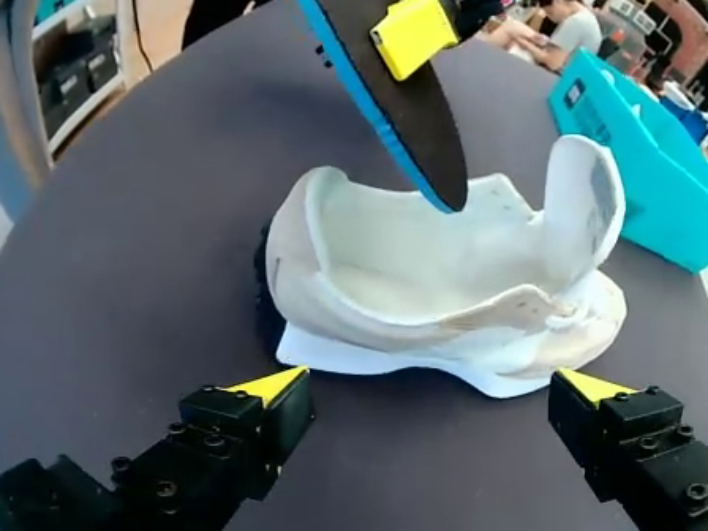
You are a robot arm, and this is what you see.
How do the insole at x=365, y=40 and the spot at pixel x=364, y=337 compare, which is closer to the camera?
insole at x=365, y=40
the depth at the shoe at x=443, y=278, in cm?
21.1
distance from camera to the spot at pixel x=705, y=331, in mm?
287
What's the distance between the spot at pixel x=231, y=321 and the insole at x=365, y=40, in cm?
19.5
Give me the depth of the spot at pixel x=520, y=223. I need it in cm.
18.3
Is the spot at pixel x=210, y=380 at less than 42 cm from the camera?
yes
